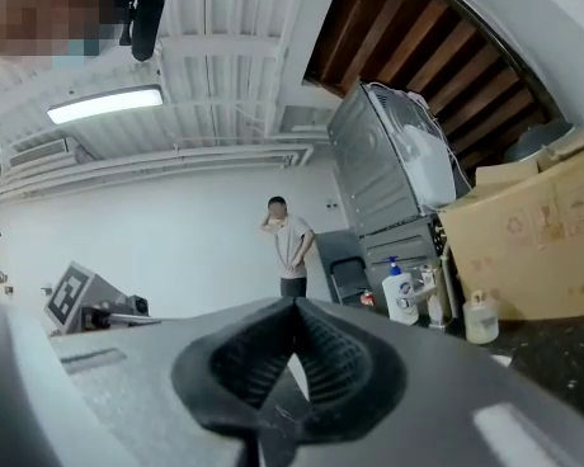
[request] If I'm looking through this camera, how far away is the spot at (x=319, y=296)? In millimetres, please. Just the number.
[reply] 2572
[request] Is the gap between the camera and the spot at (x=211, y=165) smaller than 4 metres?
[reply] Yes
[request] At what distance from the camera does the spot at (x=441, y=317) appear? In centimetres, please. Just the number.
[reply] 39.5
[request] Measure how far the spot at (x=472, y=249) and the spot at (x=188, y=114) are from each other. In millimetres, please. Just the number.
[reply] 2653
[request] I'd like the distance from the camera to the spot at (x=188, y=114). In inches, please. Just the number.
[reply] 73.0
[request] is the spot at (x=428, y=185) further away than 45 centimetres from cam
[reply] Yes
